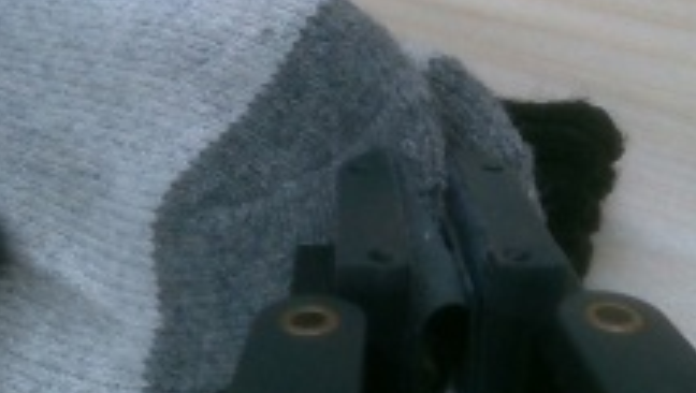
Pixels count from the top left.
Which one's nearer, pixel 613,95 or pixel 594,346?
pixel 594,346
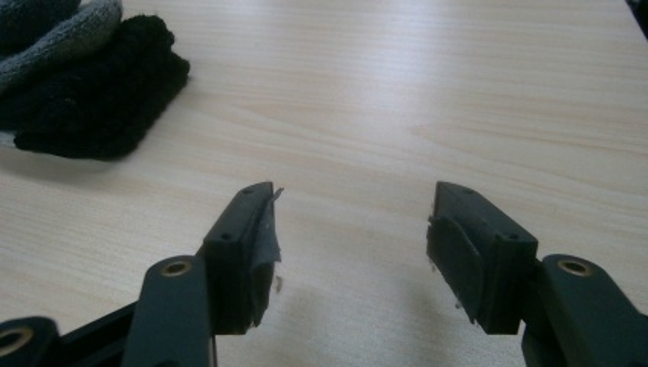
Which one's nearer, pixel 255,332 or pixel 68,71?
pixel 255,332
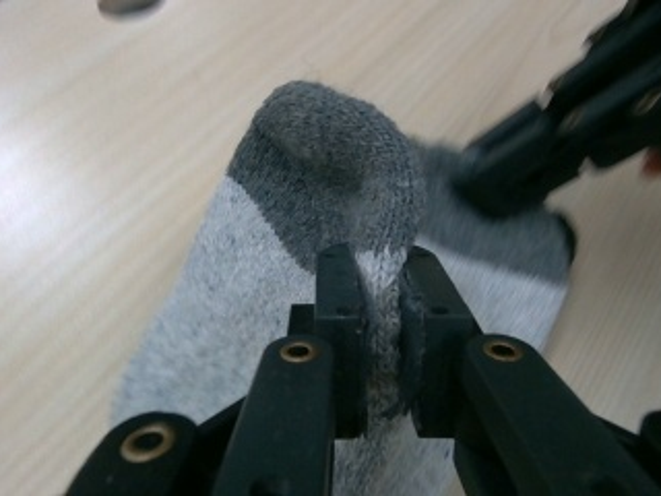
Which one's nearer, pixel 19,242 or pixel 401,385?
pixel 401,385
